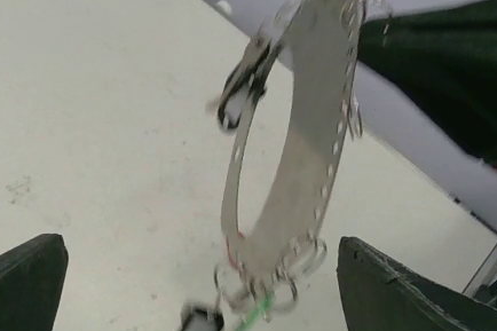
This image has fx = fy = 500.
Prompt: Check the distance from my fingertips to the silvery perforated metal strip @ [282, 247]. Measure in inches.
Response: around 3.5 inches

